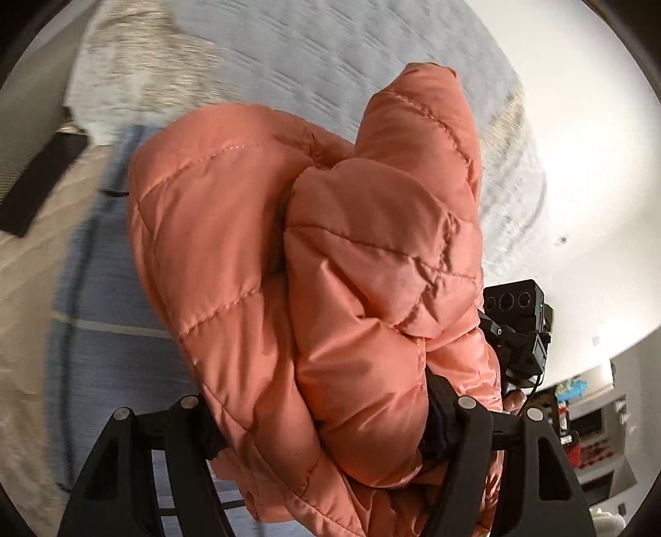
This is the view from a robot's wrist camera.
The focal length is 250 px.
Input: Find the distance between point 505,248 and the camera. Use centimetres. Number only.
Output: 82.8
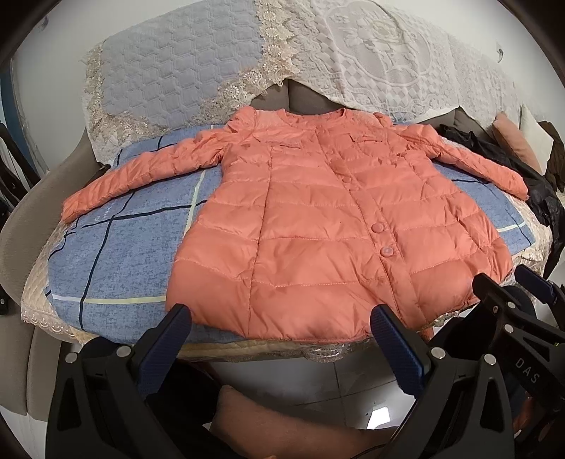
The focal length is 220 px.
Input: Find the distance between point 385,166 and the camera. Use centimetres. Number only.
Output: 33.5
